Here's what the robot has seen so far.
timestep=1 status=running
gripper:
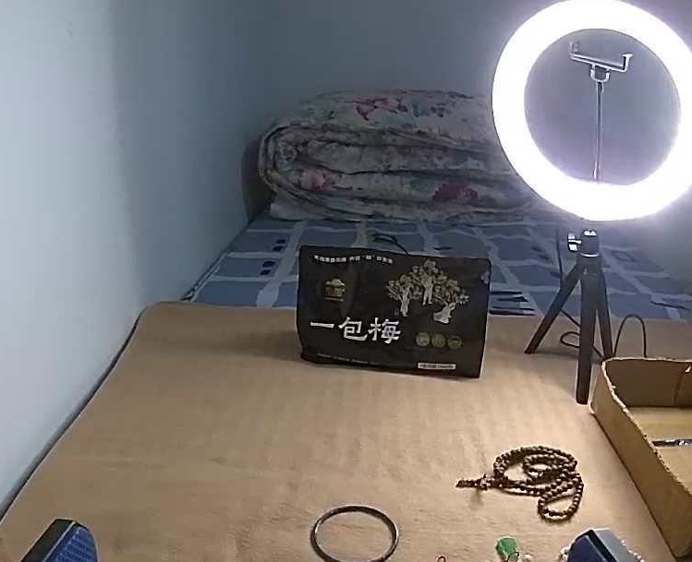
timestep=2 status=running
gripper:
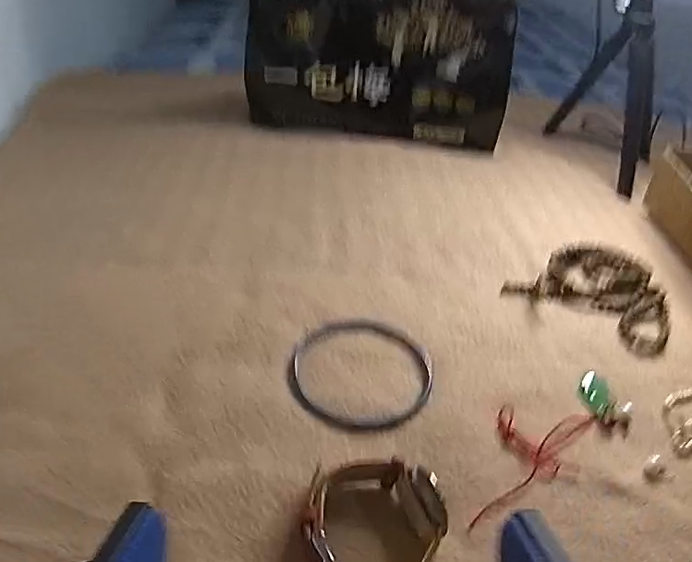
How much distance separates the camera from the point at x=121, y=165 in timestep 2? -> 17.6 in
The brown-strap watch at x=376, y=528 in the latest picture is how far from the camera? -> 8.6 in
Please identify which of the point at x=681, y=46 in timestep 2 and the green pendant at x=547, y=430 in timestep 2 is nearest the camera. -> the green pendant at x=547, y=430 in timestep 2
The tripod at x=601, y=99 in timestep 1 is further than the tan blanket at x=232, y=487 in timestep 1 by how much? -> 3.9 in
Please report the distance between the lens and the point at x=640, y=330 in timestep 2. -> 13.2 in
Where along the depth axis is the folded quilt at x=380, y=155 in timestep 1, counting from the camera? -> 55.0 in
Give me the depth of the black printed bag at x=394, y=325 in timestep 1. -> 27.6 in
